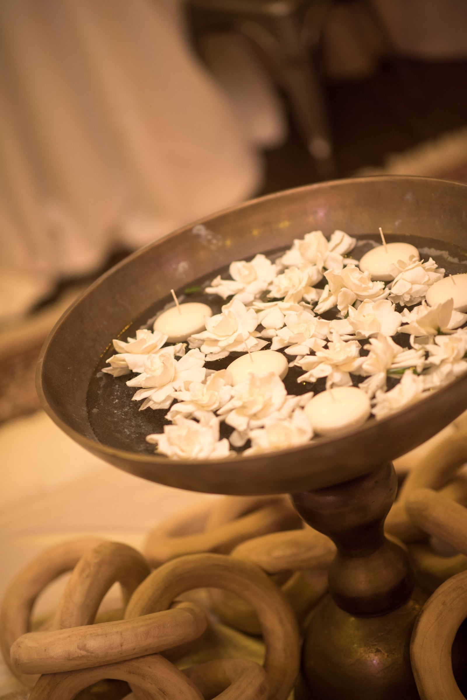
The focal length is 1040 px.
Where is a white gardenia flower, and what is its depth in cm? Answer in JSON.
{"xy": [191, 439], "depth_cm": 71.3}
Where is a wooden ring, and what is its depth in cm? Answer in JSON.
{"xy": [108, 640], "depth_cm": 76.7}
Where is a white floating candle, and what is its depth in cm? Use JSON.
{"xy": [338, 409], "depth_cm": 70.7}
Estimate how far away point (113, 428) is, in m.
0.781
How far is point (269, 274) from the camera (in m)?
0.910
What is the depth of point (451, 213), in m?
0.860
